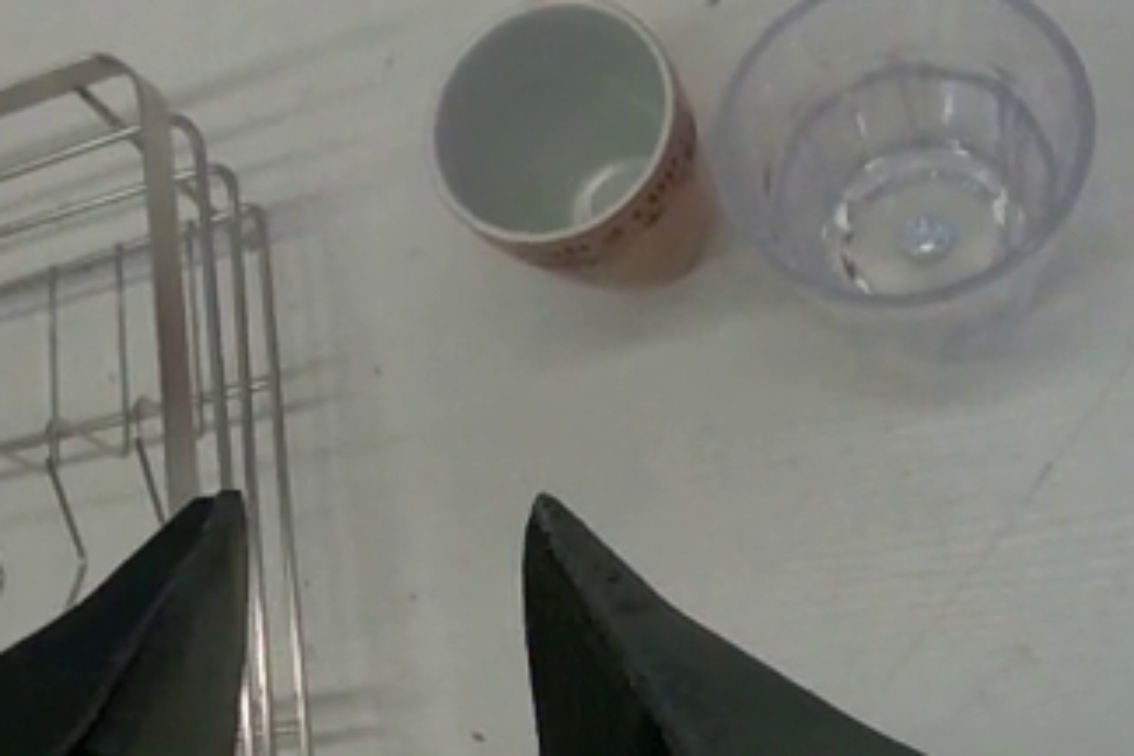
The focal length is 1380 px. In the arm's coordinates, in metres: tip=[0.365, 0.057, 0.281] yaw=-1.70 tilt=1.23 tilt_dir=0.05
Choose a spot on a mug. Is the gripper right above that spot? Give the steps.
Mug: pixel (565, 141)
Going straight down, the gripper lands at: (812, 649)
Error right in the picture ~ -0.052 m
Error up in the picture ~ 0.147 m
Picture right, in the arm's axes = (cos(yaw), sin(yaw)) = (cos(-1.70), sin(-1.70)) = (-0.129, -0.992)
Picture up, in the arm's axes = (-sin(yaw), cos(yaw)) = (0.992, -0.129)
Move = error right * picture right + error up * picture up = -0.052 * (-0.129, -0.992) + 0.147 * (0.992, -0.129) = (0.153, 0.033) m
Goal = tip + move = (0.365, 0.057) + (0.153, 0.033) = (0.518, 0.090) m
Length of the move = sqrt(0.153**2 + 0.033**2) = 0.157 m
Lined up (within 0.02 m)? 0.157 >= 0.02, so no
